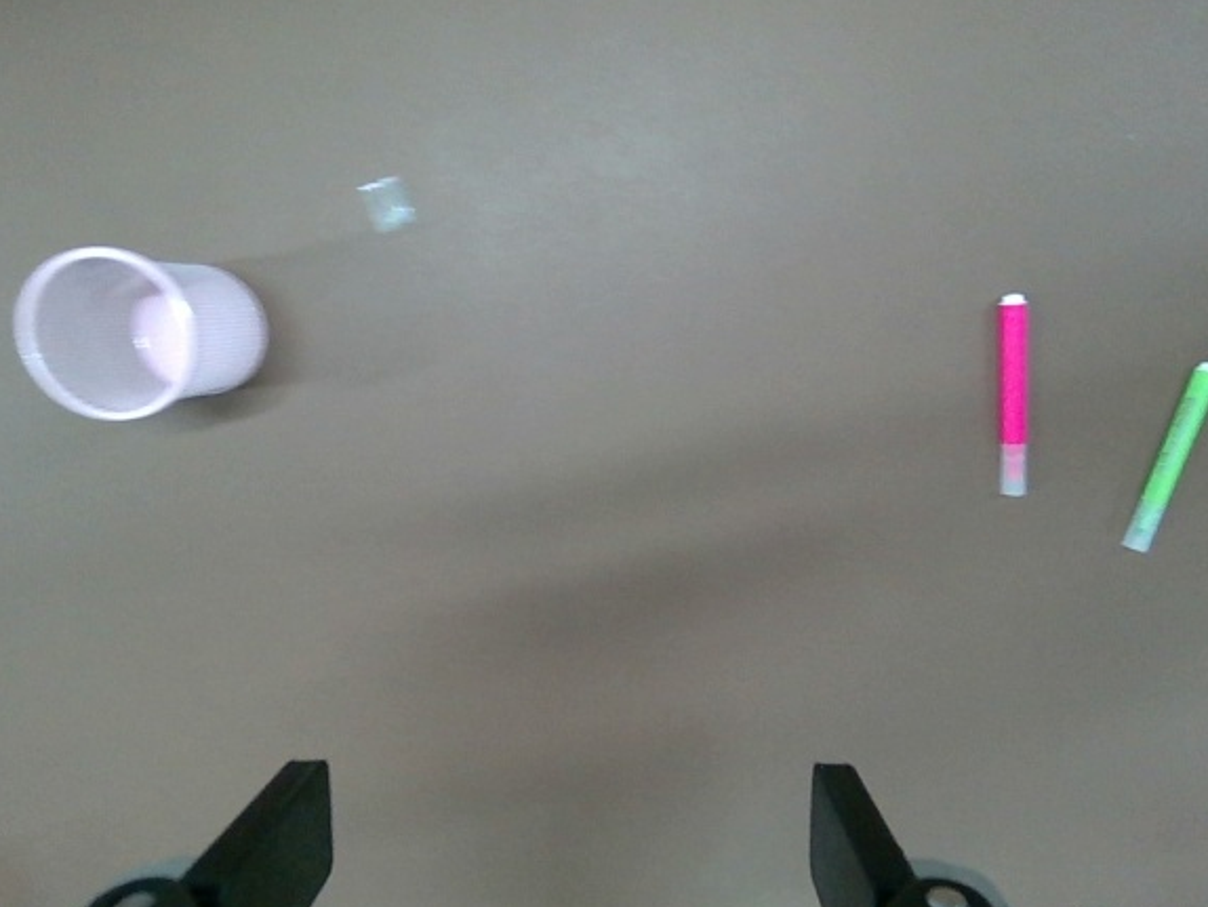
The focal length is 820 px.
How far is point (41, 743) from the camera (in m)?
0.570
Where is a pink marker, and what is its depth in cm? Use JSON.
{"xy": [1013, 316], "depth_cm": 50.5}
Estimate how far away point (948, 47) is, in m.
0.472
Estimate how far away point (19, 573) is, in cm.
54.0
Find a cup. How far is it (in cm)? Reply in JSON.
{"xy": [125, 333], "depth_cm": 48.0}
